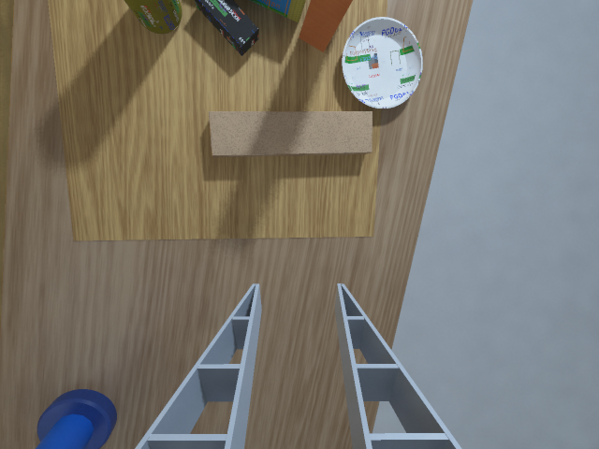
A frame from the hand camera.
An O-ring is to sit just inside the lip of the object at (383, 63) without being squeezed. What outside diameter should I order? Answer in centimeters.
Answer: 11
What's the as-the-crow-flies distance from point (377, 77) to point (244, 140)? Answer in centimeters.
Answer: 20
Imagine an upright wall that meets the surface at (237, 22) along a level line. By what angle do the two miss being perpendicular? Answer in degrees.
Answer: 0
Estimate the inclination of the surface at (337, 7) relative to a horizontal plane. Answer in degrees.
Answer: 90
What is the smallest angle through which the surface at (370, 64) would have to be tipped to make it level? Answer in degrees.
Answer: 0
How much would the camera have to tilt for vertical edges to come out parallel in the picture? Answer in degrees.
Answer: 77
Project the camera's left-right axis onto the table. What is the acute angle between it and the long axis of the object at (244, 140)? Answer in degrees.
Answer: 2
